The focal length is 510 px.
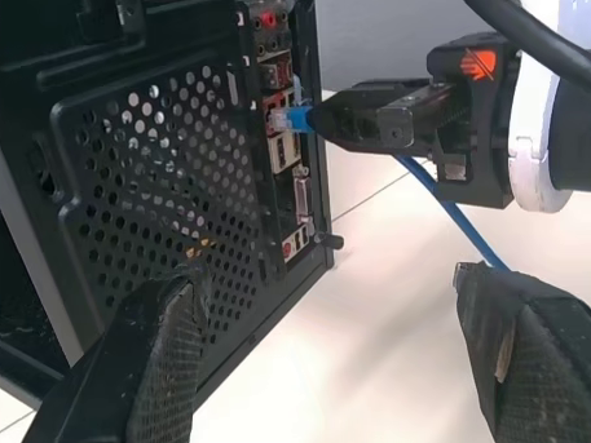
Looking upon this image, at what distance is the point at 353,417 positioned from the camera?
24.7 cm

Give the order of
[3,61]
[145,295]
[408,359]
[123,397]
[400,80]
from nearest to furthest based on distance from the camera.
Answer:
1. [123,397]
2. [145,295]
3. [3,61]
4. [400,80]
5. [408,359]

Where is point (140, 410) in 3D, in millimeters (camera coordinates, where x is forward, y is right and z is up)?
(63, -19, -24)

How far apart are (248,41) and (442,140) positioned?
0.359 ft

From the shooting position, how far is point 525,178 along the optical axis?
0.160 metres

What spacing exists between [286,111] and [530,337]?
0.215 meters

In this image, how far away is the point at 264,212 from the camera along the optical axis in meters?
0.276

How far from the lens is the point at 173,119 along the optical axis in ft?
0.693

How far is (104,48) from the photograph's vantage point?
0.177 metres

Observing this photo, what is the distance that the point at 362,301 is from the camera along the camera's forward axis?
1.066ft

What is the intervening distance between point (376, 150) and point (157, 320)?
0.160 metres

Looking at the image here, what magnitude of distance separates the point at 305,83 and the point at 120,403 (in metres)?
0.244

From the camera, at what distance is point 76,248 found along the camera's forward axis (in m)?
0.184

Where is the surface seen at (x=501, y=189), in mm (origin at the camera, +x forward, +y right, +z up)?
(171, 69, 11)

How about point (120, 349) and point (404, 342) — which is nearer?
point (120, 349)

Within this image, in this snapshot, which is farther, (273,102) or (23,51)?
(273,102)

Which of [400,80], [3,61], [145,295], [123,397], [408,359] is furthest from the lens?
[408,359]

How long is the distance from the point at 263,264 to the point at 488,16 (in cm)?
19.7

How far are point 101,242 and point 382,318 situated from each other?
0.590ft

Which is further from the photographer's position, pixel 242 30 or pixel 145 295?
pixel 242 30

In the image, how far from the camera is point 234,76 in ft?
0.773

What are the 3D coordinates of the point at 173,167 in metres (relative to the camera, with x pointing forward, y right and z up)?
(0.217, -0.052, 0.023)

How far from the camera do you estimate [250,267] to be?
277mm
